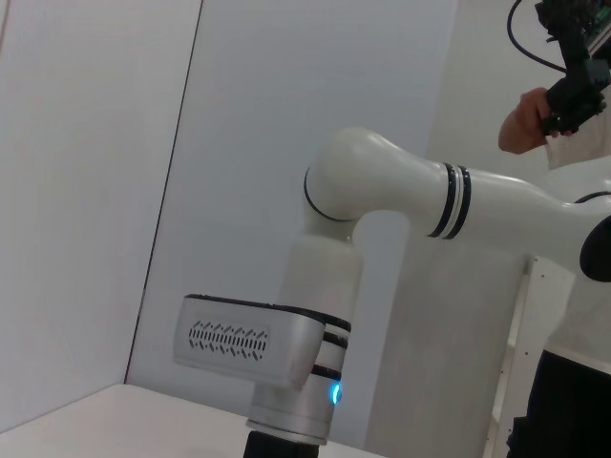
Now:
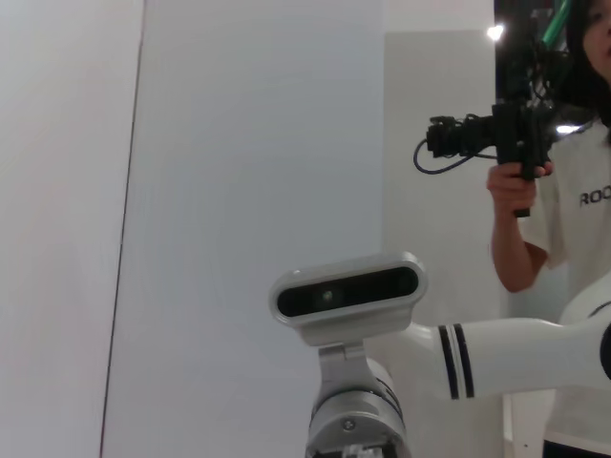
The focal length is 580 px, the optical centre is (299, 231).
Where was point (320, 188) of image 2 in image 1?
[376, 83]
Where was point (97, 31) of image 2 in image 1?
out of view
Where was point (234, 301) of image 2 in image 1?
[277, 180]
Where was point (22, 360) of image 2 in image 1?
[87, 202]
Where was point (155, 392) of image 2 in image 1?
[197, 249]
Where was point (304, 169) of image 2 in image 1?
[364, 61]
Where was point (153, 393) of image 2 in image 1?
[195, 250]
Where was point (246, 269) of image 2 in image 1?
[293, 152]
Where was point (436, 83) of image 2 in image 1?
out of view
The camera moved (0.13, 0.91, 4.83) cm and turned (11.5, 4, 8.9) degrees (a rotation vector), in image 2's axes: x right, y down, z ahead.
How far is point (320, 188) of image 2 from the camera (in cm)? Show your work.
Same point in image 1: (376, 83)
Lens distortion: small
Without the rotation = (376, 83) rotated by (-11.5, -4, -8.9) degrees = (319, 196)
Disparity in y = 196 - 188 = 8 px, too small to triangulate
Estimated depth: about 87.8 cm
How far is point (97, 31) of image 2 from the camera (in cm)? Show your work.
Same point in image 1: out of view, so can't triangulate
Estimated depth: about 80.1 cm
